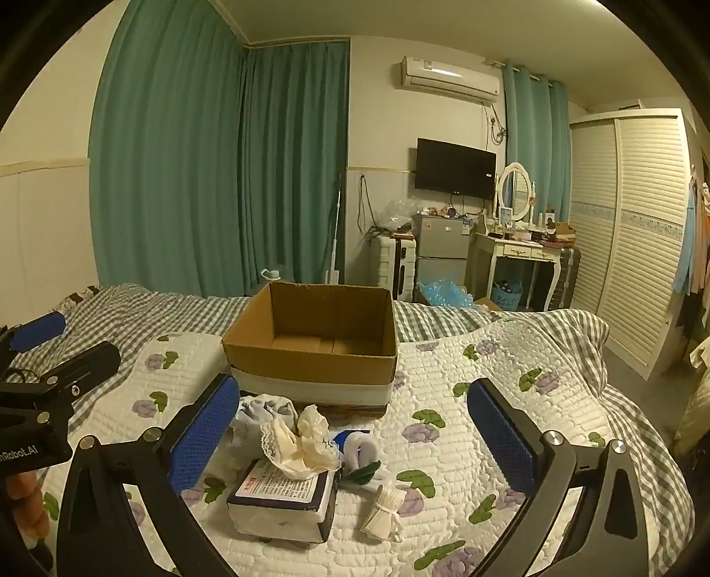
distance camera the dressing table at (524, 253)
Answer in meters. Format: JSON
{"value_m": 1.78}
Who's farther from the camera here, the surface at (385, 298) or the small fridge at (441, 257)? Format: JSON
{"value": "small fridge at (441, 257)"}
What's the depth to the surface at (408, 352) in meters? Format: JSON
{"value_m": 0.47}
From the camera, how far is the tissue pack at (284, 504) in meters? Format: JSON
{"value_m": 0.15}
